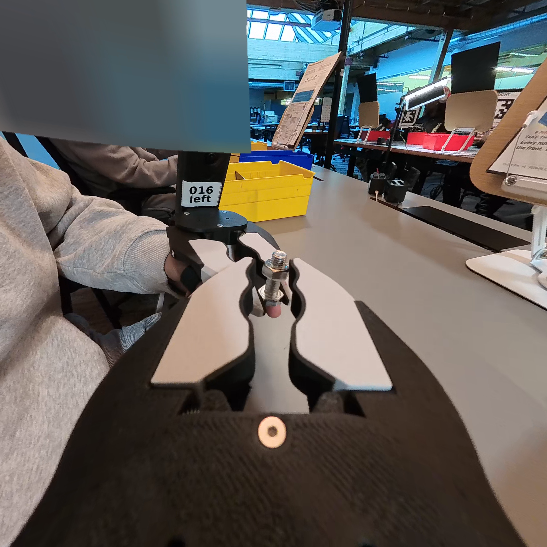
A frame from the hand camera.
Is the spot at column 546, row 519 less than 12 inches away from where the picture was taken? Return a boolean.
true
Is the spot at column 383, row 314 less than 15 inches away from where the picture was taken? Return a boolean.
true
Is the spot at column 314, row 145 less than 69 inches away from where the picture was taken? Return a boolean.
false
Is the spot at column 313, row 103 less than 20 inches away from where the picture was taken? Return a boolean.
false
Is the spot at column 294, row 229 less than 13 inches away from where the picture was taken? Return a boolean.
false
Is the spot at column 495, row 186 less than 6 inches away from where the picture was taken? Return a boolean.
false
